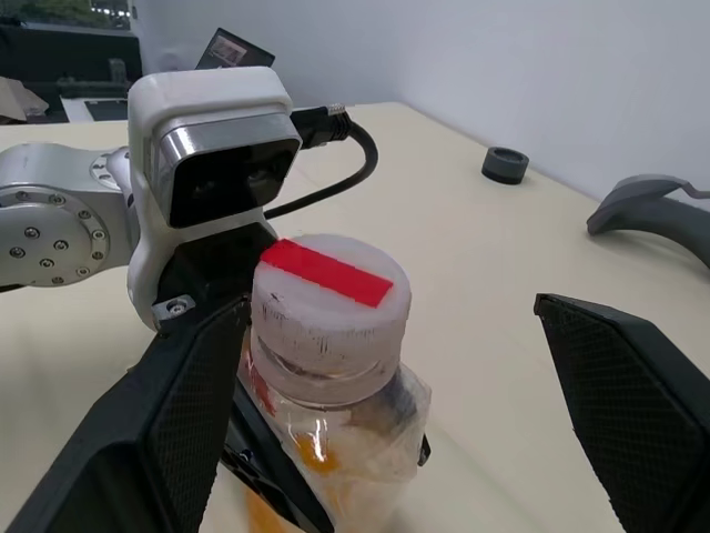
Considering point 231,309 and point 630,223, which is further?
point 630,223

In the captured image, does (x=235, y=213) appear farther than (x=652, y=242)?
No

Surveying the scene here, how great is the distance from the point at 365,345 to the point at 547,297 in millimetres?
45

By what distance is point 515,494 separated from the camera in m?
0.255

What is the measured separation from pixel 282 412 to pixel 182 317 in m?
0.041

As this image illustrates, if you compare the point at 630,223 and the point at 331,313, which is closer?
the point at 331,313

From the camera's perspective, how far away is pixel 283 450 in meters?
0.112

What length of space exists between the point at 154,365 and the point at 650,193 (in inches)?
21.97

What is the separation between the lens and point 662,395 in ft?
0.207

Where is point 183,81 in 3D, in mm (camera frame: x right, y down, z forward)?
(-46, -52, 120)

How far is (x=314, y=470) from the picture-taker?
0.108 m

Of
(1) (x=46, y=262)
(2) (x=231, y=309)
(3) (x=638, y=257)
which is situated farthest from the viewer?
(3) (x=638, y=257)

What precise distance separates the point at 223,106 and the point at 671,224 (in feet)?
1.824

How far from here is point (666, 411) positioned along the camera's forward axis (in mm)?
62

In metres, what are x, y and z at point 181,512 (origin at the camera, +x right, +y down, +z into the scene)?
(-0.026, 0.037, 0.065)

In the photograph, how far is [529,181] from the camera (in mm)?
661

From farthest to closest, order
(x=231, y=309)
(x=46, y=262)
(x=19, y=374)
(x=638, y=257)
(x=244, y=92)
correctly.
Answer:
(x=638, y=257), (x=19, y=374), (x=46, y=262), (x=244, y=92), (x=231, y=309)

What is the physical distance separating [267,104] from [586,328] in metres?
0.104

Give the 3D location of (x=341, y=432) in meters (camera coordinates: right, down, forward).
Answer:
(-0.002, 0.040, 0.108)

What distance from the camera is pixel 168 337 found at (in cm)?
7.6

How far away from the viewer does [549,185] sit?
0.653 m

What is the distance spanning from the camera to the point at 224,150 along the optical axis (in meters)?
0.118
